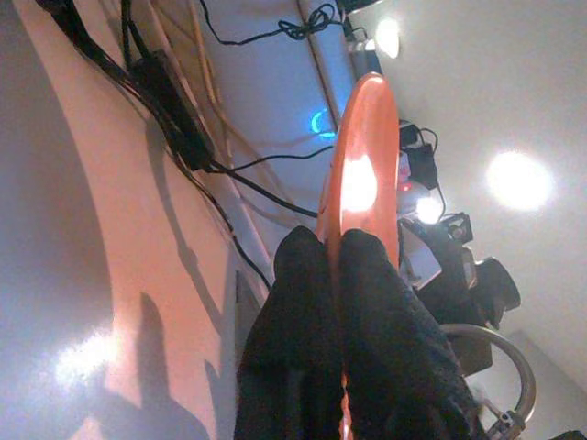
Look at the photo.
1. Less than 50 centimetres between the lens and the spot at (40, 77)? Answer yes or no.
yes
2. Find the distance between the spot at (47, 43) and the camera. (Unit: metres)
0.231
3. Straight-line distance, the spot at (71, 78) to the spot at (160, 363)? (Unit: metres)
0.194
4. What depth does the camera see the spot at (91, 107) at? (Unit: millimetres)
258
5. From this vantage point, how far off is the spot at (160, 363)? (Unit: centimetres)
22.2
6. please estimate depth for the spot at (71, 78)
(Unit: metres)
0.243
